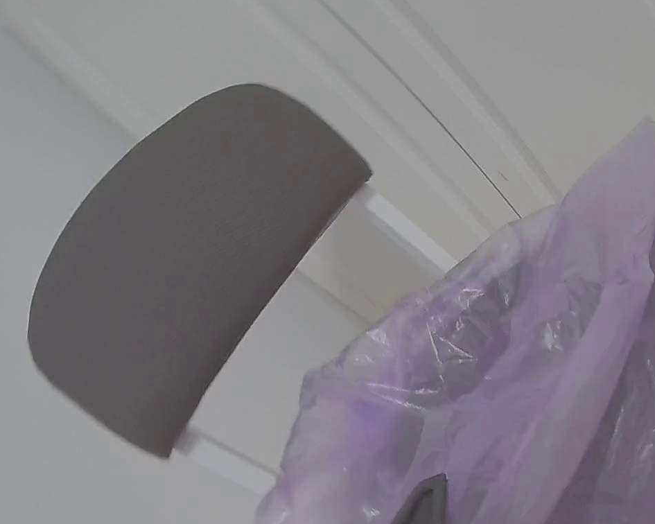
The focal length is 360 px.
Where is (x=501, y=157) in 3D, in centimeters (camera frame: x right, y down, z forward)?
(24.3, -15.9, 47.1)

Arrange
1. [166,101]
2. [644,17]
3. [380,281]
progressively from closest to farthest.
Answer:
[644,17]
[166,101]
[380,281]

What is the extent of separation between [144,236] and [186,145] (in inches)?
3.88

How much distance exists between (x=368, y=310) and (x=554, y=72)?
55.5 cm

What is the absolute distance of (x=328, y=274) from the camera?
720 millimetres

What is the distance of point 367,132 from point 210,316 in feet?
1.11

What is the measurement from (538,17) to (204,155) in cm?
41.3

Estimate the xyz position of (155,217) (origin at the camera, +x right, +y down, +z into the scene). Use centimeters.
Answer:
(-16.3, -4.3, 34.2)

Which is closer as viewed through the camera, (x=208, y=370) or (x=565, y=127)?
(x=208, y=370)

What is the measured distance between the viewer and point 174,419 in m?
0.32

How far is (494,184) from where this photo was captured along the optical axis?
0.50 metres

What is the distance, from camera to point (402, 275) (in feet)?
2.21

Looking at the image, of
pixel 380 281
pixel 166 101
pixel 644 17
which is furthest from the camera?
pixel 380 281

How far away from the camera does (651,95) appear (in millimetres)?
329

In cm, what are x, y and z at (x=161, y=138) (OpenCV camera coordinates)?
(-17.1, -12.2, 36.0)

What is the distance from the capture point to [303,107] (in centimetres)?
41.2

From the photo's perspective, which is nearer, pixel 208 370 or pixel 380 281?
pixel 208 370

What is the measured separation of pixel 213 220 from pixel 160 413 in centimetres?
18.3

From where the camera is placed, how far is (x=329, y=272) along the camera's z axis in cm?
71.4

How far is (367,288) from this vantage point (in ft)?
2.33

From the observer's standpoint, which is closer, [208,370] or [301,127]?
[208,370]

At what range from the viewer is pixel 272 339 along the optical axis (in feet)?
2.65
